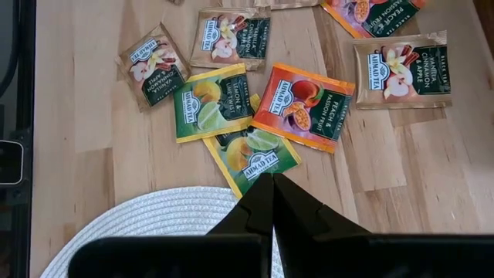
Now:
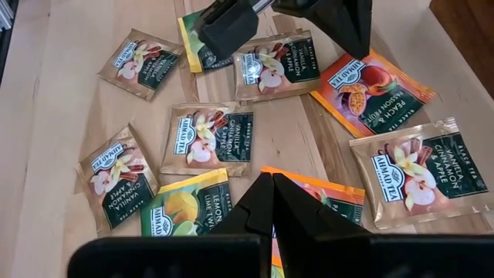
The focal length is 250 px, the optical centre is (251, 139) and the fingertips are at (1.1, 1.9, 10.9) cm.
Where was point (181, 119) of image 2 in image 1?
[207, 21]
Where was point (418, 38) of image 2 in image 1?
out of view
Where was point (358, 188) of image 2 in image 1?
[350, 82]
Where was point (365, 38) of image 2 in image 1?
out of view
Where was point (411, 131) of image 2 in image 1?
[406, 39]
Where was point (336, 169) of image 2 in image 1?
[334, 67]
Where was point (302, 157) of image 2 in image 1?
[308, 57]
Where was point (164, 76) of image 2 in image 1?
out of view
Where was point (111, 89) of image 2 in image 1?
out of view
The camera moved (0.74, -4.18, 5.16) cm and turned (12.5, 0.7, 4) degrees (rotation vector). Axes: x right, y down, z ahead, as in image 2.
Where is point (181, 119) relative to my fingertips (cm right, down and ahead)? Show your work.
Same point in image 1: (207, 21)
Lens distortion: small
Corrected for the turn = (207, 21) rotated by (-12.5, -0.7, -4) degrees = (201, 85)
Disparity in y = 85 − 119 = -34 px
Pixels from centre = 85 − 139 = -54 px
Depth = (focal length × move down − pixels from centre × move ahead) / disparity = (250 × (-4.18) − (-54) × 5.16) / (-34) = (-1045 − (-278.64)) / (-34) = -766.36 / (-34) = 22.5 cm
Right of the camera = (x − centre x) × depth / focal length = (181 − 251) × 22.5 / 250 = -6.3 cm
Down from the camera = (y − centre y) × depth / focal length = (119 − 139) × 22.5 / 250 = -1.8 cm
Offset = (right, down, depth) − fingertips = (-6.3, -1.8, 22.5) − (1.1, 1.9, 10.9) = (-7.4, -3.7, 11.6) cm
Between the fingers? no
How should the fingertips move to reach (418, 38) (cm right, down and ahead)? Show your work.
Same point in image 1: out of view, so can't triangulate
Depth ≈ 21.6 cm
Right of the camera ≈ 14.6 cm
Down from the camera ≈ -8.8 cm
Offset = (right, down, depth) − fingertips = (14.6, -8.8, 21.6) − (1.1, 1.9, 10.9) = (13.5, -10.7, 10.7) cm
Between the fingers? no
